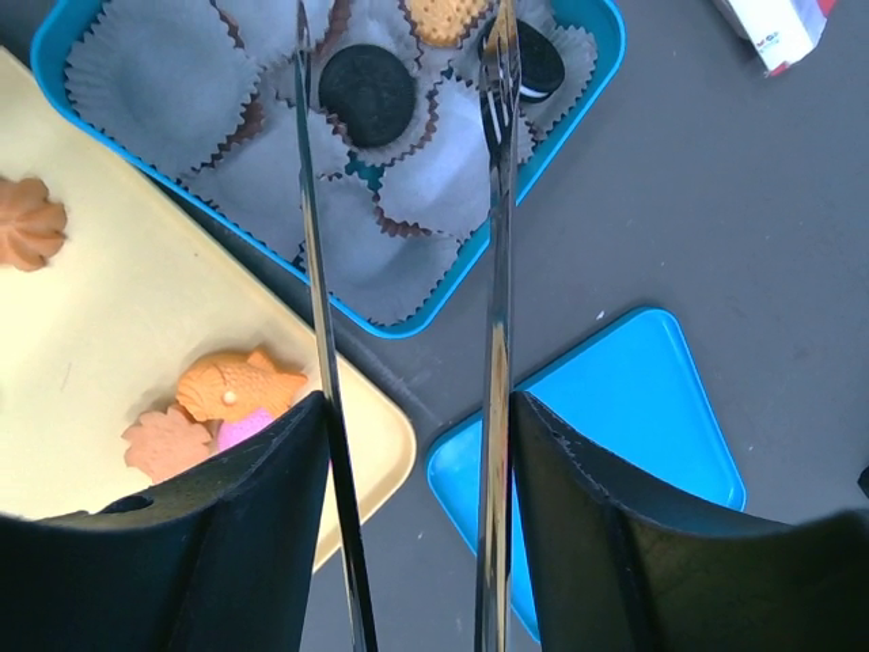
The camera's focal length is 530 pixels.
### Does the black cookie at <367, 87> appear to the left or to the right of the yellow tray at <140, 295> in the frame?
right

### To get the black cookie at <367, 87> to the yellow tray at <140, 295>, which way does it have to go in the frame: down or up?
down

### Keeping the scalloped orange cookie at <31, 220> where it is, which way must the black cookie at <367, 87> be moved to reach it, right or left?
left

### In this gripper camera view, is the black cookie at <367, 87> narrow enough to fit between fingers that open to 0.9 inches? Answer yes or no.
No

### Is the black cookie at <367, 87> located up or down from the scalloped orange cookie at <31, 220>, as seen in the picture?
up

